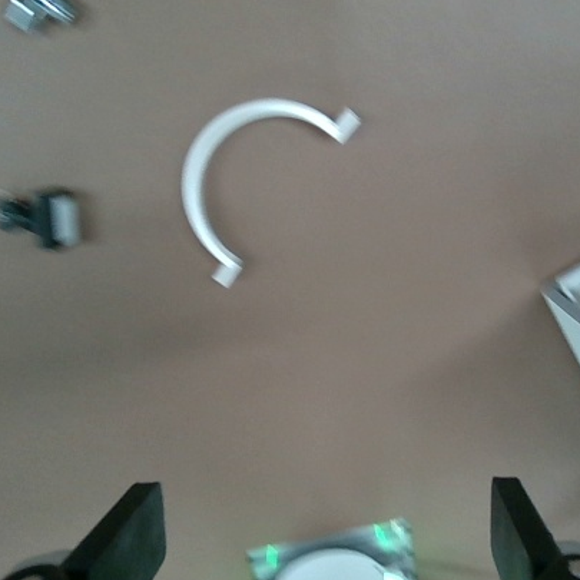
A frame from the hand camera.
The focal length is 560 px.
Exercise: find the lateral displacement from the fingertips to the white curved clip near [264, 109].
Answer: left: 79 mm
Seen from my wrist camera, is the white curved clip near [264, 109] above or below my line, and how far?
Answer: up: 184 mm
Along the tool's pointing axis, how far past the tip is the white curved clip near [264, 109]?
Answer: ~339 mm
